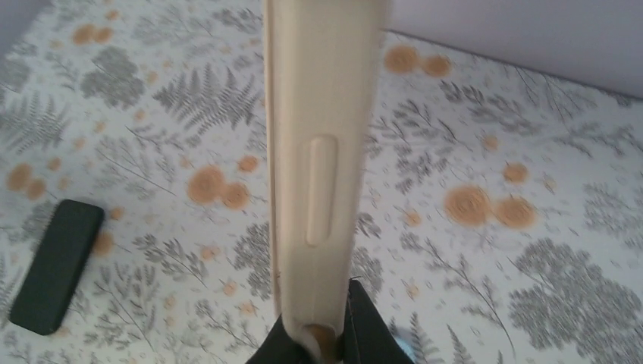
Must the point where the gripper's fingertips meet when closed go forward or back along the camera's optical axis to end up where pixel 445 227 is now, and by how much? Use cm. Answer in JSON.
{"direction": "forward", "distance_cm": 20.8}

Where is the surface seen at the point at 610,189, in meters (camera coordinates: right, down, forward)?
(0.252, 0.004, 0.283)

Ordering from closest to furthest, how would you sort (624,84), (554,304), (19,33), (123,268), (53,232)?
(554,304) → (624,84) → (123,268) → (53,232) → (19,33)

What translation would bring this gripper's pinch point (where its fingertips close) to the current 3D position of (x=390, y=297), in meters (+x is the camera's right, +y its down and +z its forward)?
(0.060, 0.068, 0.200)

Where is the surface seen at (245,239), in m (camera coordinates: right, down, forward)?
(-0.082, 0.057, 0.343)

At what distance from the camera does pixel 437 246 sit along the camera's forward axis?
0.983 ft

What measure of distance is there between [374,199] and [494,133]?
0.446ft

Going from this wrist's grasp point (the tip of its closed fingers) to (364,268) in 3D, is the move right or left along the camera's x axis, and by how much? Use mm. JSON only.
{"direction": "right", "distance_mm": 37}

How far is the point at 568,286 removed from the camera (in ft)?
0.879

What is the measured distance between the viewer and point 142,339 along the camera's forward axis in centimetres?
33.4

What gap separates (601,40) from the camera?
27.4 centimetres

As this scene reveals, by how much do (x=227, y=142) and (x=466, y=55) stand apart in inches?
11.31

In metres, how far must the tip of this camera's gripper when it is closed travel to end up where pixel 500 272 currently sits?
0.245

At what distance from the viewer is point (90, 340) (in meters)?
0.346

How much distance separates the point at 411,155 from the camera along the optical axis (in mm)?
332

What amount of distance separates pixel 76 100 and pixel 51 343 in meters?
0.321

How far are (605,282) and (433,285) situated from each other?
13.5cm

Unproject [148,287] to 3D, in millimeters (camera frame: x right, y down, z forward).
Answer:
(-189, 111, 350)

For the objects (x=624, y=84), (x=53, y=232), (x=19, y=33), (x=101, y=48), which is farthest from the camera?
(x=19, y=33)

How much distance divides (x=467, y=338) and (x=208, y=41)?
1.519 ft

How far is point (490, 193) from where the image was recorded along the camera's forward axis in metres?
0.304

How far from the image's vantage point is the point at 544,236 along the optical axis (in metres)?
0.283

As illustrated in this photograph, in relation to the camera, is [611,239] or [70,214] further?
[70,214]

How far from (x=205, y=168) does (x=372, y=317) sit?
34.9cm

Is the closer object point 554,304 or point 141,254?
point 554,304

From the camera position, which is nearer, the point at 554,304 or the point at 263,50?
the point at 554,304

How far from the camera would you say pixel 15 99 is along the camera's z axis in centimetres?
49.3
